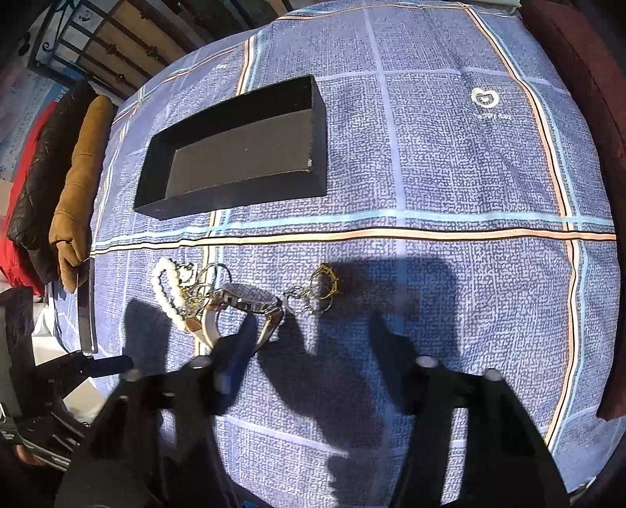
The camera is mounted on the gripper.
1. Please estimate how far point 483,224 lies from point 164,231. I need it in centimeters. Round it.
Around 30 cm.
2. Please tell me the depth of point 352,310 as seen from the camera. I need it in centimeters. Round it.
Around 15 cm.
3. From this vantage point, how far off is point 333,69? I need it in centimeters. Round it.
Around 19 cm.
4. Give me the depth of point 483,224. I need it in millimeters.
Around 136 mm.
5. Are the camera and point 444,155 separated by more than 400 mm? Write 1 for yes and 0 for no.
0
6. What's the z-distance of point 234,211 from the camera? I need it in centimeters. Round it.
Around 20 cm.
